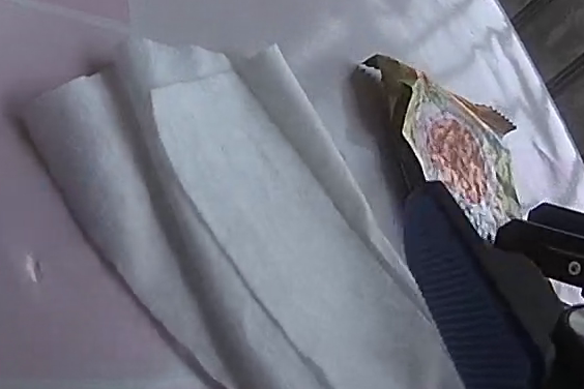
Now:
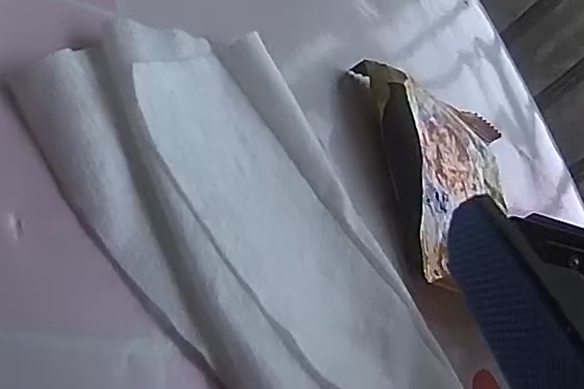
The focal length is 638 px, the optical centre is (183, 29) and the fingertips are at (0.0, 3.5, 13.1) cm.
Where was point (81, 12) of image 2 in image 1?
[93, 31]
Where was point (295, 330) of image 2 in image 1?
[322, 357]
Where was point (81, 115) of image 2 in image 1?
[98, 145]
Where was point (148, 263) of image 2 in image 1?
[172, 297]
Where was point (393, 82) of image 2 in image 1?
[408, 82]
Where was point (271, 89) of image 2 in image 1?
[292, 103]
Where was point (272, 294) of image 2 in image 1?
[298, 321]
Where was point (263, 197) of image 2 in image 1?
[287, 218]
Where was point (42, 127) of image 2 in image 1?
[58, 160]
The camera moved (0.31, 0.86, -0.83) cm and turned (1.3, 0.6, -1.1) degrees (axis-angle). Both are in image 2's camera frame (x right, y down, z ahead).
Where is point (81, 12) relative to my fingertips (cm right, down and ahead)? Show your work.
In image 1: (93, 31)
Lens distortion: small
Without the rotation = (93, 31) rotated by (-1.3, -0.6, 1.1) degrees = (86, 44)
Shift in y = 44 - 12 = 32 px
Pixels from centre = 44 - 29 = 15 px
Depth = (focal length · move down - pixels from centre · move ahead) / shift = (638 · 0.86 - 15 · (-0.83)) / 32 = (548.68 - (-12.45)) / 32 = 561.13 / 32 = 17.5 cm
Right of the camera = (x - centre x) · depth / focal length = (81 - 183) · 17.5 / 638 = -2.8 cm
Down from the camera = (y - centre y) · depth / focal length = (12 - 29) · 17.5 / 638 = -0.5 cm
Offset = (right, down, depth) - fingertips = (-2.8, -0.5, 17.5) - (0.0, 3.5, 13.1) = (-2.8, -4.0, 4.4) cm
Between the fingers? no
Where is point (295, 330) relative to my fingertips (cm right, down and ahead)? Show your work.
In image 1: (322, 357)
Lens distortion: too large to triangulate
Depth ≈ 14.6 cm
Right of the camera ≈ 2.8 cm
Down from the camera ≈ 7.6 cm
Offset = (right, down, depth) - fingertips = (2.8, 7.6, 14.6) - (0.0, 3.5, 13.1) = (2.8, 4.1, 1.5) cm
Between the fingers? no
